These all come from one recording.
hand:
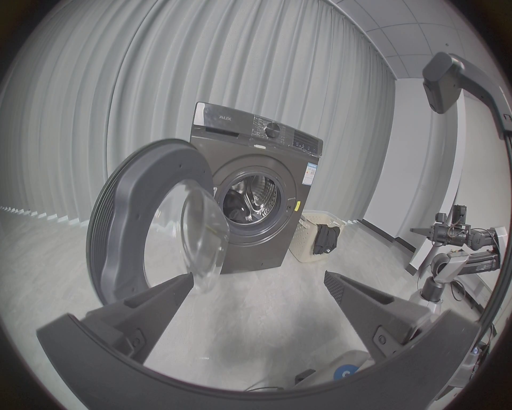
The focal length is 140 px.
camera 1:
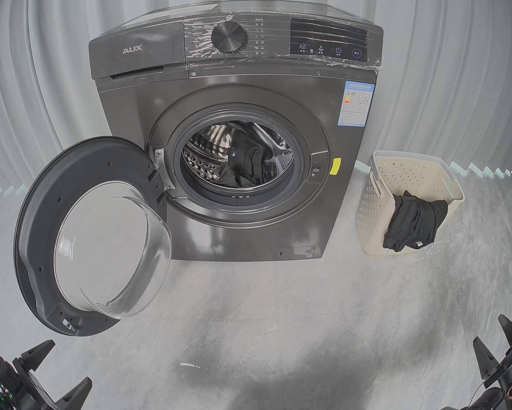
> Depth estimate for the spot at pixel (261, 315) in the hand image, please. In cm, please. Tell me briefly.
Roughly 57 centimeters from the viewpoint.
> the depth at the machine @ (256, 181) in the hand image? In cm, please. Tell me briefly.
Estimated at 91 centimeters.
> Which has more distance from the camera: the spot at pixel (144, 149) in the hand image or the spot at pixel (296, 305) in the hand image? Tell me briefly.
I'd go with the spot at pixel (296, 305) in the hand image.
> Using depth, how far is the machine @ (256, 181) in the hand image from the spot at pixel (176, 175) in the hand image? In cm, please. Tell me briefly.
roughly 69 centimeters
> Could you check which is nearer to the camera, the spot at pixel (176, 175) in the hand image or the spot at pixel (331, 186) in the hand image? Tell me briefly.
Pretty sure it's the spot at pixel (176, 175) in the hand image.
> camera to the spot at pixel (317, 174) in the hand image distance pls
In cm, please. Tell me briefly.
Roughly 135 centimeters from the viewpoint.
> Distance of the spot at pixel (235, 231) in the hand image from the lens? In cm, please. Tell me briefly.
66 centimeters from the camera.
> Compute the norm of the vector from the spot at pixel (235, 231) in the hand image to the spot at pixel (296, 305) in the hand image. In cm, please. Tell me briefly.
That's roughly 55 centimeters.
